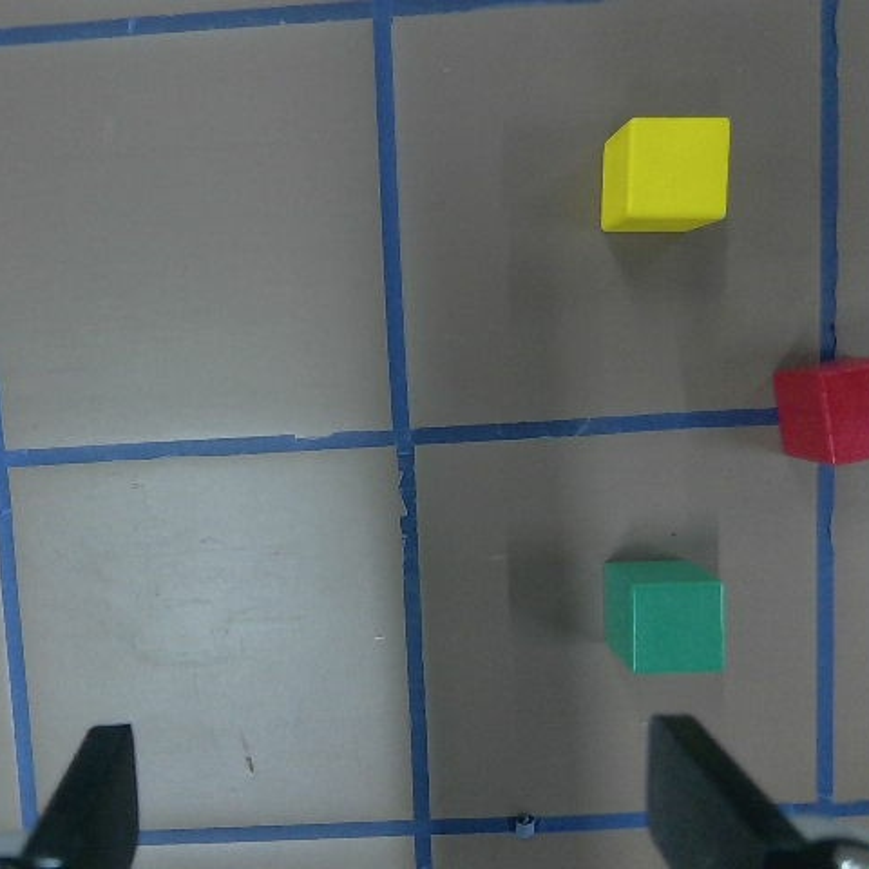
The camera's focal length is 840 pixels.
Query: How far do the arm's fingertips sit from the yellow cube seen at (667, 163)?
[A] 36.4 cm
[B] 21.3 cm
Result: [A]
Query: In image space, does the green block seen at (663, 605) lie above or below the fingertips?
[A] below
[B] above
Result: [B]
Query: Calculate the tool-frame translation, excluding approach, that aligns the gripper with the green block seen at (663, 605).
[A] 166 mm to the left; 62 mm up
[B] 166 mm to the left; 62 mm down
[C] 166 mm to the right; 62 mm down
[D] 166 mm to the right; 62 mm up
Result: [C]
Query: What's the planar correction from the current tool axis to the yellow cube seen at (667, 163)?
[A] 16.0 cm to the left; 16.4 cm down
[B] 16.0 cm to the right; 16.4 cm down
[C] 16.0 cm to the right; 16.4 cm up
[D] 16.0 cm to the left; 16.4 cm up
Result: [C]
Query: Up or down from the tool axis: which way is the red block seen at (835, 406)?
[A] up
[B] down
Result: [A]
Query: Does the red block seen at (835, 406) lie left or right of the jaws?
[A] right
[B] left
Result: [A]
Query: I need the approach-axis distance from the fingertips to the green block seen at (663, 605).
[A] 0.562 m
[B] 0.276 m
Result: [B]
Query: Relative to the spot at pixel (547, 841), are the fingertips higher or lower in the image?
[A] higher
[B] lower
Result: [A]
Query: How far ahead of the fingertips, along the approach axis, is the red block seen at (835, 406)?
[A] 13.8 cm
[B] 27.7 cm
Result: [B]
